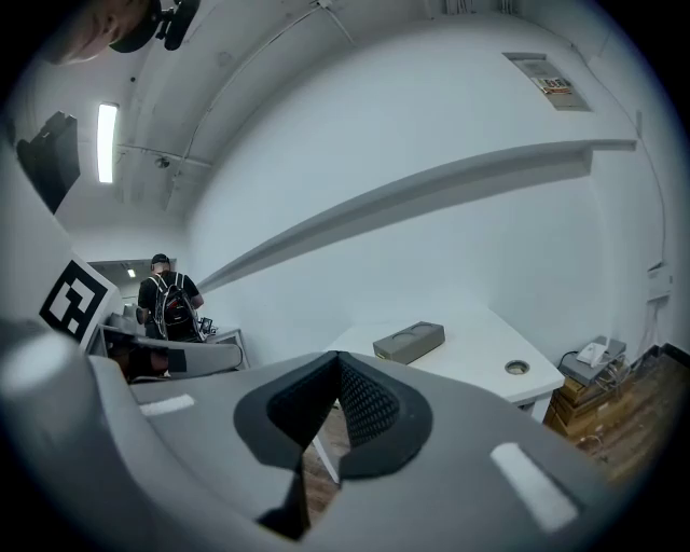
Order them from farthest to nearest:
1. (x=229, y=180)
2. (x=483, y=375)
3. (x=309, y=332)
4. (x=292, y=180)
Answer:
(x=229, y=180)
(x=309, y=332)
(x=292, y=180)
(x=483, y=375)

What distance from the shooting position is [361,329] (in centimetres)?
93.5

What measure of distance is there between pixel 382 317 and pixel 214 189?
8.630 ft

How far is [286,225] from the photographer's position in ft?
3.597

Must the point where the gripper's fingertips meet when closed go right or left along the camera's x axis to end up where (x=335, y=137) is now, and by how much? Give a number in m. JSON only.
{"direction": "left", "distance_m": 0.047}

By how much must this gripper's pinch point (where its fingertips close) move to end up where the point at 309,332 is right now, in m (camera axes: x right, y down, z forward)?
(-0.272, 0.429, 1.158)

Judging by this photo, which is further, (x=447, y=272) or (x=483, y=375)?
(x=447, y=272)

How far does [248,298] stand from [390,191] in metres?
1.749

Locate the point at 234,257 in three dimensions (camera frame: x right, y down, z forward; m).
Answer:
(-1.126, -0.167, 1.484)

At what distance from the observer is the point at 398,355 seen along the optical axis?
1.538 ft

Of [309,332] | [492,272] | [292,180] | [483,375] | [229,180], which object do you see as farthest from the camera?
[229,180]

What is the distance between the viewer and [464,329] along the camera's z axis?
591mm

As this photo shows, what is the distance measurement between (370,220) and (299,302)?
33.17 inches

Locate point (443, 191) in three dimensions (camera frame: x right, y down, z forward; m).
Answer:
(0.553, -0.457, 0.768)

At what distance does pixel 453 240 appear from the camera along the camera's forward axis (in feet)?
2.524

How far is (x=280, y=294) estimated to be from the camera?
140.1 centimetres

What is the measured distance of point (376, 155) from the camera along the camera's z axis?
2.508 feet

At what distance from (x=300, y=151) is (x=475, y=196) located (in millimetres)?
1178

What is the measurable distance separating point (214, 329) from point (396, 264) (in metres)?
2.214

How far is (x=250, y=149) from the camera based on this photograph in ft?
4.300

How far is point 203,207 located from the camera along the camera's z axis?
1.976 m

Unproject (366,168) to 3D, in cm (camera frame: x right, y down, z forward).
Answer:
(11.9, -57.5, 80.0)

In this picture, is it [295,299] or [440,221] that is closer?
[440,221]

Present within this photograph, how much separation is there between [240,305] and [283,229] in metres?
1.276

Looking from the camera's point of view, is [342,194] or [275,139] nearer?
[342,194]

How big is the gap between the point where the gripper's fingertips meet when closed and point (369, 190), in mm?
863

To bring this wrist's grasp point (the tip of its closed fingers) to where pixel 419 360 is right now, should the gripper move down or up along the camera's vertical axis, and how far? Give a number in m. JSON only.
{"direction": "down", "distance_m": 0.245}
